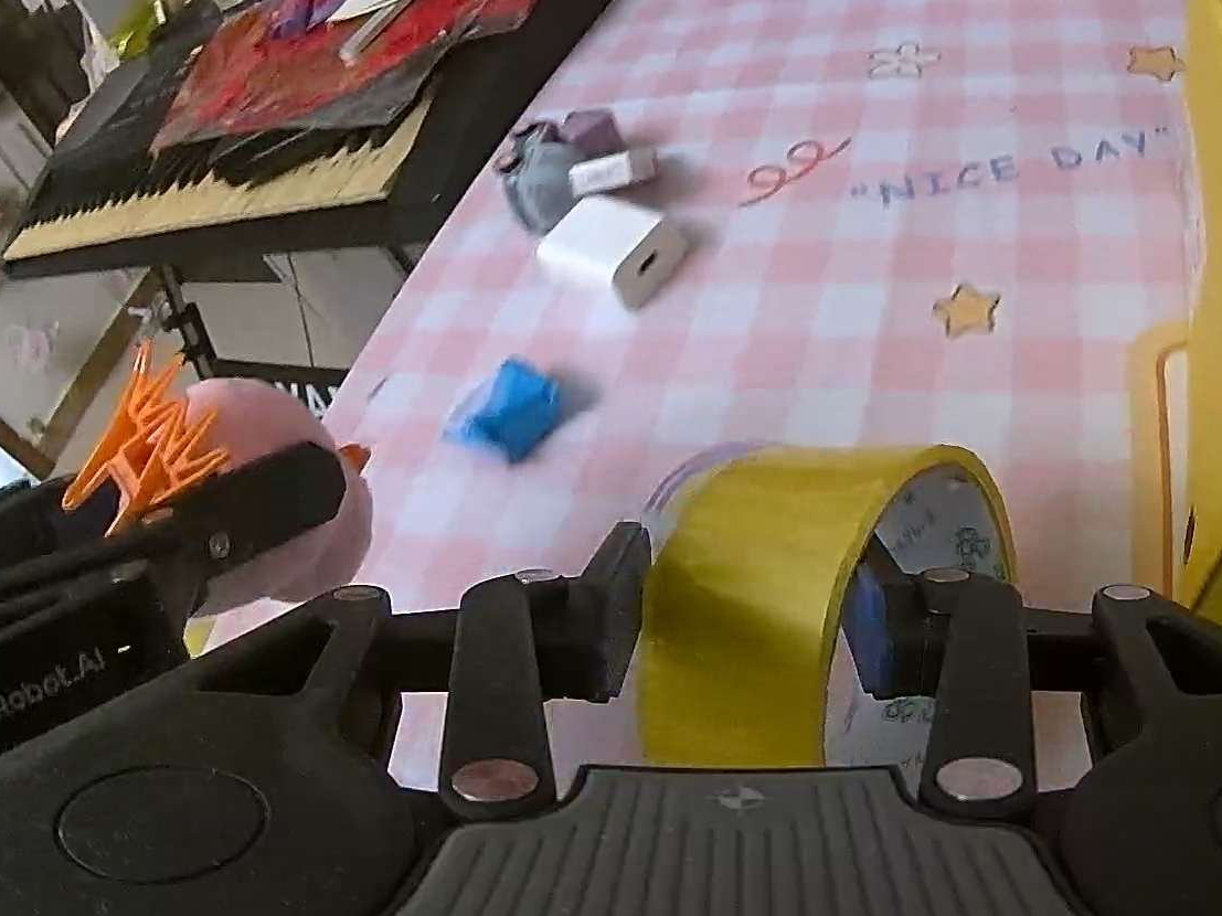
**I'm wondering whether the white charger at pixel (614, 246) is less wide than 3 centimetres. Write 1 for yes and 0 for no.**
0

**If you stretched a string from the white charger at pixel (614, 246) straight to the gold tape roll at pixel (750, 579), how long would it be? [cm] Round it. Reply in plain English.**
Straight line: 25 centimetres.

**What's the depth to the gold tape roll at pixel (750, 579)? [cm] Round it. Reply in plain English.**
It's roughly 12 centimetres from the lens.

